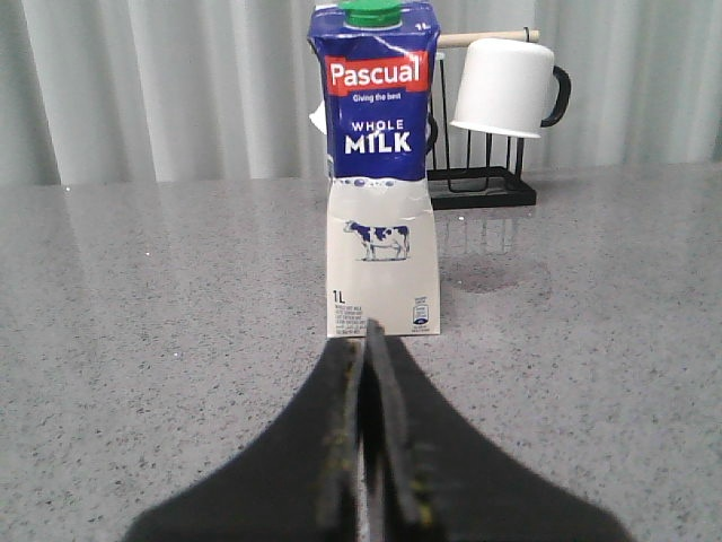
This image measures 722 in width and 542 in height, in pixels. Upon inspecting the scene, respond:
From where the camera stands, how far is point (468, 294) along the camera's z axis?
42.0 centimetres

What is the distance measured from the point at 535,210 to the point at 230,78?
0.43 meters

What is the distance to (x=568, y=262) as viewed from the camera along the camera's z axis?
469mm

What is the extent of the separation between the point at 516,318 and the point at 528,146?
47.2cm

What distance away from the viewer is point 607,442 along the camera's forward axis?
268 millimetres

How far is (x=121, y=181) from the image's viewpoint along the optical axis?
0.79 meters

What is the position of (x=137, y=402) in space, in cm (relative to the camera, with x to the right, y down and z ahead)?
(-12.5, 8.7, 31.0)

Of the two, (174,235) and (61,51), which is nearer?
(174,235)

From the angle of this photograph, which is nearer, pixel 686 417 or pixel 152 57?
pixel 686 417

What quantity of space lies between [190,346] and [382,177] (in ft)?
0.56

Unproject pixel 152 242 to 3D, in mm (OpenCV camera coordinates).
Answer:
(-208, -4, 551)

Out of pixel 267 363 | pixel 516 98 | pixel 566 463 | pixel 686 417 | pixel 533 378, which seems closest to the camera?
pixel 566 463

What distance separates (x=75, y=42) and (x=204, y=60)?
0.535 feet

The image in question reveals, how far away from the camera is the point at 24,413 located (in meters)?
0.30

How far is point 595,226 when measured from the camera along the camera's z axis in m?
0.55

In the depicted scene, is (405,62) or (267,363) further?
(267,363)

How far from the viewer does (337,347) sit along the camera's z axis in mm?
112

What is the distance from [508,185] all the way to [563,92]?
0.391 ft

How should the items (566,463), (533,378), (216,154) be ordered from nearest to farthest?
(566,463) < (533,378) < (216,154)

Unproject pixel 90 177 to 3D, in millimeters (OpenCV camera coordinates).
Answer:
(-382, -96, 784)

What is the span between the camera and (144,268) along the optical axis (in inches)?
19.30

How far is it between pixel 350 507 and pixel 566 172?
0.75 m

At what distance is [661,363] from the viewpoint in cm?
32.7
